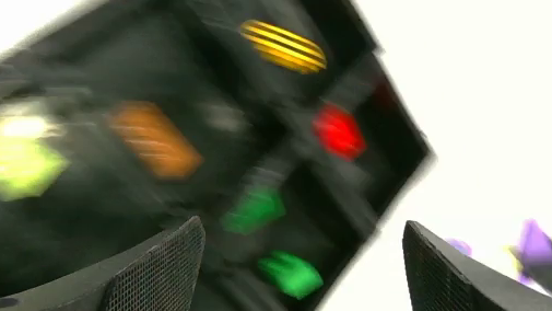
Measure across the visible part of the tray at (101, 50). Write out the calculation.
Real span ≈ 32.1 cm
Edge pixels: (42, 32), (352, 260)
Span in pixels = √((352 − 42)² + (260 − 32)²) = 385 px
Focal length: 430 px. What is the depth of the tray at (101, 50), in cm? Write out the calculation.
Distance = focal length × real span / span in pixels = 430 × 32.1 / 385 = 35.9 cm
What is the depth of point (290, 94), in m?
0.36
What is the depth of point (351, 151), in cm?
49.2
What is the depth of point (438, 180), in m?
0.62
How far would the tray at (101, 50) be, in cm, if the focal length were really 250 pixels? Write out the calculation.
Distance = focal length × real span / span in pixels = 250 × 32.1 / 385 = 20.8 cm
